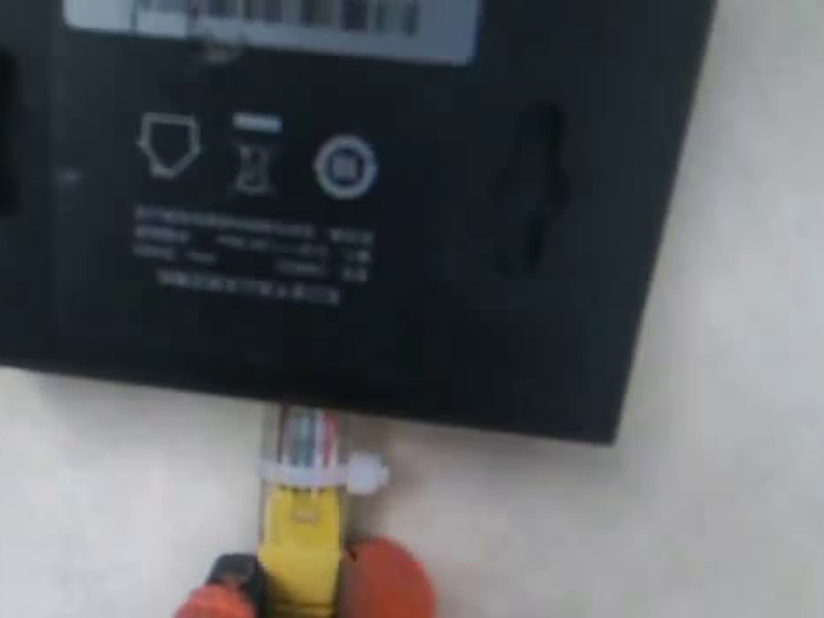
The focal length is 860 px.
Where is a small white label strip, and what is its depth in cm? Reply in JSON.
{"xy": [399, 30], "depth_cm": 8.9}
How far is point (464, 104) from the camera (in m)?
0.09
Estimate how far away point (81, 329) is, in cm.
10.1
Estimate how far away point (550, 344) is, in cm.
9.8
